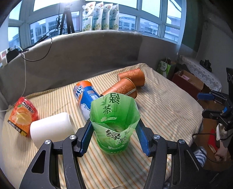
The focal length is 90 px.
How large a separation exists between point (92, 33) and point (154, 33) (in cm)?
174.5

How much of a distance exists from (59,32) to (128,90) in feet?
1.46

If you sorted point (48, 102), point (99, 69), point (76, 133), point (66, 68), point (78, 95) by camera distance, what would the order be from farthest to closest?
point (99, 69)
point (66, 68)
point (48, 102)
point (78, 95)
point (76, 133)

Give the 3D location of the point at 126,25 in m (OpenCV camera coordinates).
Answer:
(0.192, -1.130, 1.074)

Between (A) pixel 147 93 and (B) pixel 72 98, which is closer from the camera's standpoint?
(B) pixel 72 98

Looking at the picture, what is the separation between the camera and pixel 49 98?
0.880ft

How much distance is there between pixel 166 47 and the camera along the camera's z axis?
0.62 meters

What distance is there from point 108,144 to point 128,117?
5.0cm

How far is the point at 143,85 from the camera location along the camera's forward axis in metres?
0.31

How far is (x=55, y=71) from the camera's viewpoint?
31.1cm

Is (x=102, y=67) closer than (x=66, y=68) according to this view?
No

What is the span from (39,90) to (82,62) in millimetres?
240

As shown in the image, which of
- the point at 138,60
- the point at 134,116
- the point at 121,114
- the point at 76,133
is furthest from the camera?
the point at 138,60

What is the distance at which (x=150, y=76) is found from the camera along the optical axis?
1.315 ft

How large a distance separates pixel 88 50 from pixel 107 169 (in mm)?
419

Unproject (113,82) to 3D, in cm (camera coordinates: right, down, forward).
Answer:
(-0.6, -5.8, 35.1)

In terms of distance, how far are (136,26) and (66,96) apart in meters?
1.52

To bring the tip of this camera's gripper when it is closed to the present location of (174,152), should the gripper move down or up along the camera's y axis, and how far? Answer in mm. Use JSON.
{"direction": "down", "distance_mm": 18}

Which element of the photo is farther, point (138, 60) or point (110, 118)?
point (138, 60)

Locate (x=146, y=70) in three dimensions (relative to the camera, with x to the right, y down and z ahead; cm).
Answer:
(16.8, -14.4, 44.4)

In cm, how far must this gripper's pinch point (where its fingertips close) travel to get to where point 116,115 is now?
1.1

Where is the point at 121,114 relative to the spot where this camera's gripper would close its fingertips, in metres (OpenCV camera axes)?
(0.010, -0.006, 0.007)

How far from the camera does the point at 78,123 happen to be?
0.700ft

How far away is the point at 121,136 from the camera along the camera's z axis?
0.09 m

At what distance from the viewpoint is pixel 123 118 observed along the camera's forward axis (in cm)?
13.9

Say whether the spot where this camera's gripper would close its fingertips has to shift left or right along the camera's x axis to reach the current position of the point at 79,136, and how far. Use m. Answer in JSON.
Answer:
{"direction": "left", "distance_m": 0.035}

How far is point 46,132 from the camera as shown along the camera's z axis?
0.12 meters
